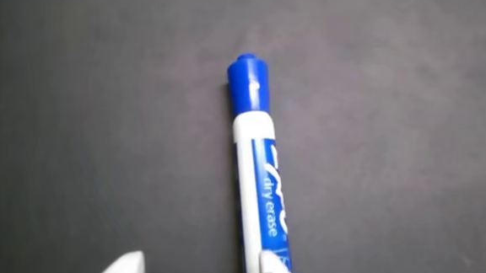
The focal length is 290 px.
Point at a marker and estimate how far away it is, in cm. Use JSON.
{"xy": [260, 182], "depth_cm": 10.8}
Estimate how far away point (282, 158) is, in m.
0.126
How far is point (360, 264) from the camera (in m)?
0.114
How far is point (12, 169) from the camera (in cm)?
13.2
